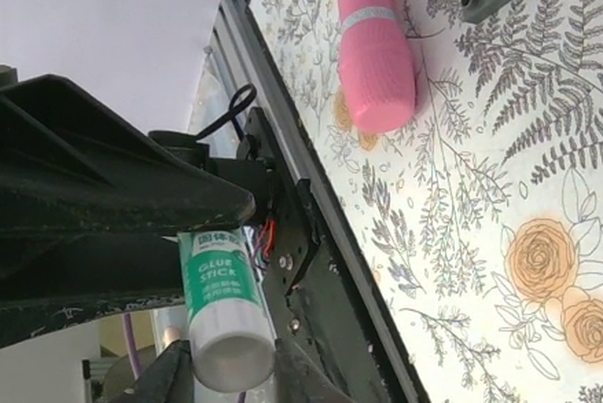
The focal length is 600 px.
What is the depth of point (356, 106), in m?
0.35
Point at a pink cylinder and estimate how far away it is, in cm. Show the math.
Position in the image: (371, 36)
Opposite edges: (340, 38), (404, 33)
Apparent span = sqrt((404 - 340)^2 + (38 - 33)^2) = 64 px
Real span ≈ 3.8 cm
Depth = focal length * real span / apparent span = 600 * 3.8 / 64 = 35.6 cm
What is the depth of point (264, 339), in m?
0.13
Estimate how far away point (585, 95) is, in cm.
25.7
